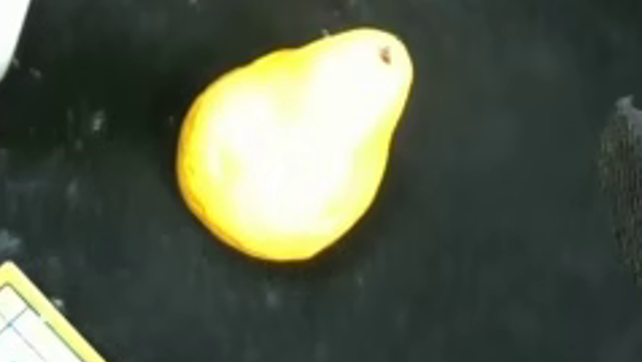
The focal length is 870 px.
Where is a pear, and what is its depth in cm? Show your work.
Position in the image: (292, 122)
Edges: (250, 252), (318, 41)
Apparent size = √((318 - 250)² + (252 - 41)²) = 222 px
Real size ≈ 7.2 cm
Depth = focal length · real size / apparent size = 870 · 7.2 / 222 = 28.2 cm
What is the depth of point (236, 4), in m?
0.34
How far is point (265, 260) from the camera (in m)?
0.31
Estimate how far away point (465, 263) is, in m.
0.34
